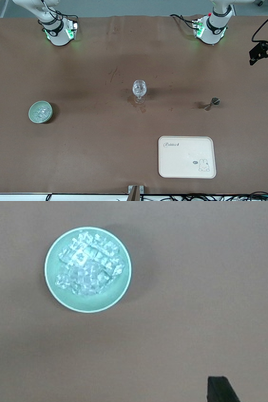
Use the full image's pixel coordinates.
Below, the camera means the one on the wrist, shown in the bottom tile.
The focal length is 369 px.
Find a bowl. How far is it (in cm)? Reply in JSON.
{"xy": [51, 277], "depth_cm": 58.3}
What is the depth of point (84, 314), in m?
0.627
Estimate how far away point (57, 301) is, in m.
0.625
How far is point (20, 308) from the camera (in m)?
0.626
